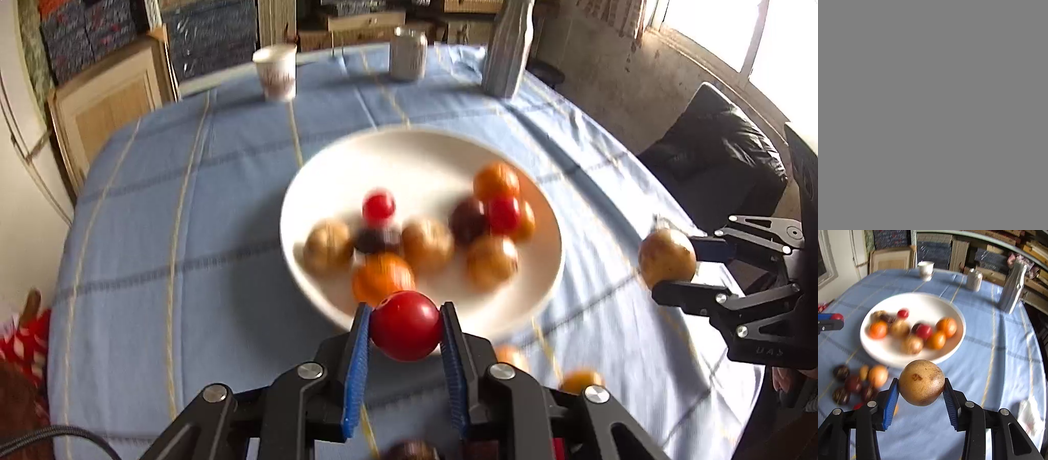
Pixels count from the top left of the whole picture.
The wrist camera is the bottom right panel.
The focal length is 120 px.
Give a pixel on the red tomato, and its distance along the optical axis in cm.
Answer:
(837, 316), 15.2 cm

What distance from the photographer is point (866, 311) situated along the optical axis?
0.362 metres

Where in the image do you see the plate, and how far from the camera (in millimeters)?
[921,300], 364 millimeters

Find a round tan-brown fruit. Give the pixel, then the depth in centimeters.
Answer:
[921,385], 9.6 centimeters

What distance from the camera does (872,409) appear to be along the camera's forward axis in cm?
6.3

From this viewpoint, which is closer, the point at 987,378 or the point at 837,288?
the point at 987,378

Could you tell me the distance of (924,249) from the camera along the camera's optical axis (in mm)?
1076

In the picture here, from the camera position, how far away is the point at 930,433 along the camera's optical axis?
0.168 metres

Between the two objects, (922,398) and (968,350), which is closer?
(922,398)

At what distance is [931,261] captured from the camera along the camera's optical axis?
46.71 inches

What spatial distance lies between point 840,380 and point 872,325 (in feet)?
0.482

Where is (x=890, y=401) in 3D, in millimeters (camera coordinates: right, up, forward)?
(-30, -41, 78)

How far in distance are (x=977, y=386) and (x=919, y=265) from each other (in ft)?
1.751

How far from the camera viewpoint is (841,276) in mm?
955

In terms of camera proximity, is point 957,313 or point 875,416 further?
point 957,313

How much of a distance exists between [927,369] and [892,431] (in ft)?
0.502

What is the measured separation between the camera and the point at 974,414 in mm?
63

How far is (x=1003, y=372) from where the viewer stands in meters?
0.238

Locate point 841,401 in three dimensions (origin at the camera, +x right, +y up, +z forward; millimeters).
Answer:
(-171, -107, 164)

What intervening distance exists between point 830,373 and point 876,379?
150 mm
